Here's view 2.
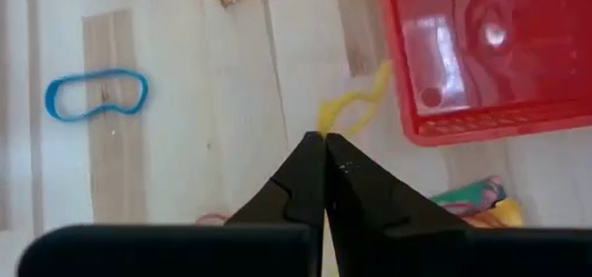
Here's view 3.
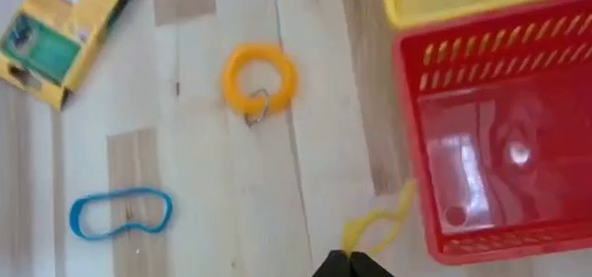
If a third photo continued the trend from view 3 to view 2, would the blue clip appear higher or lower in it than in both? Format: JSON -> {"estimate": "higher"}
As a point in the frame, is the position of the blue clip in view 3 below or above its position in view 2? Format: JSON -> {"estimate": "below"}
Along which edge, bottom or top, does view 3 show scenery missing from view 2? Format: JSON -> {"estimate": "top"}
